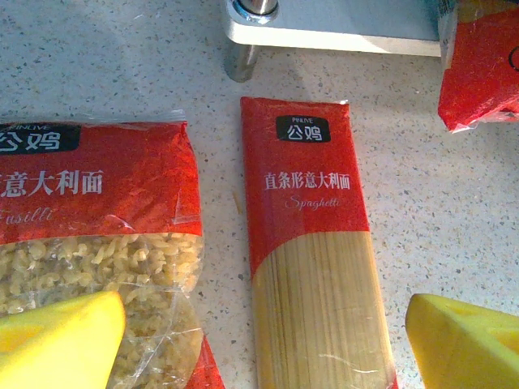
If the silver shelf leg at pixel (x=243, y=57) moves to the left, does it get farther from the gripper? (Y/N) Y
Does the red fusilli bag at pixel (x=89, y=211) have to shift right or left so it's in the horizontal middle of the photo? right
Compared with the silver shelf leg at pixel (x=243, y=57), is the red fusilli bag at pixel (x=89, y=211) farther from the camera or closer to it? closer
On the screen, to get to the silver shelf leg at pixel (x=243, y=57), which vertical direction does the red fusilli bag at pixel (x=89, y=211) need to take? up
